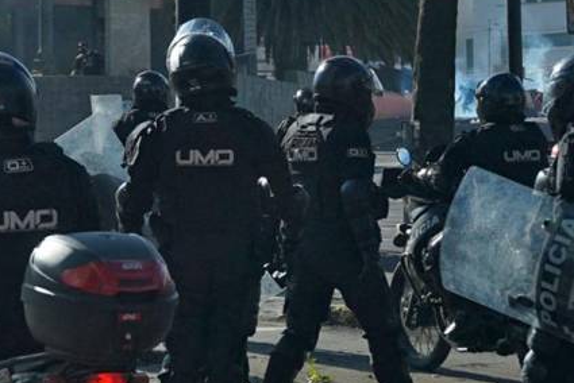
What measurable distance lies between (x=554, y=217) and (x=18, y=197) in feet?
8.30

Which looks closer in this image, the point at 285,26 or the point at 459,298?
the point at 459,298

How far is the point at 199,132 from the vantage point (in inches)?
236

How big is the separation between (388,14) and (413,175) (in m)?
39.6

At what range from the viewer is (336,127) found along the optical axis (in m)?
7.68

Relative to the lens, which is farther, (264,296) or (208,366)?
(264,296)

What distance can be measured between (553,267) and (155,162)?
1.63m

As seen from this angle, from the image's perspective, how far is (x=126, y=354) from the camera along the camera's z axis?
4087 millimetres

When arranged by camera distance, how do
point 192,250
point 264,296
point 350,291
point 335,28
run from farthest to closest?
point 335,28 > point 264,296 > point 350,291 > point 192,250

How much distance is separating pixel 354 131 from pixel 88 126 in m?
3.84

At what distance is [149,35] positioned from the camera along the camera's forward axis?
2135 inches

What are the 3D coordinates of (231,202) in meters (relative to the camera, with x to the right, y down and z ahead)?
(-0.21, 0.04, 6.02)

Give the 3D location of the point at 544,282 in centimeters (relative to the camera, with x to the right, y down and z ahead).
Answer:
(103, 36, 623)

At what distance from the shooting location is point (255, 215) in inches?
240

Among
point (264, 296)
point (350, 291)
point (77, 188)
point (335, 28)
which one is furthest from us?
point (335, 28)

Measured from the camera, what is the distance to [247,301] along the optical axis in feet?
20.1

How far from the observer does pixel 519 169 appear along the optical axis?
862cm

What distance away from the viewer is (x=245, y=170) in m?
6.04

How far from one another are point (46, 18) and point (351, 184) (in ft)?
120

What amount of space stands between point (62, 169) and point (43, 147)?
84 mm

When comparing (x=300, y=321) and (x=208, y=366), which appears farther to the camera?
(x=300, y=321)

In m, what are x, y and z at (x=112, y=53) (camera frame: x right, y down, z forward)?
(-5.95, -4.73, 53.08)

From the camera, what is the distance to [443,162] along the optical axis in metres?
8.53
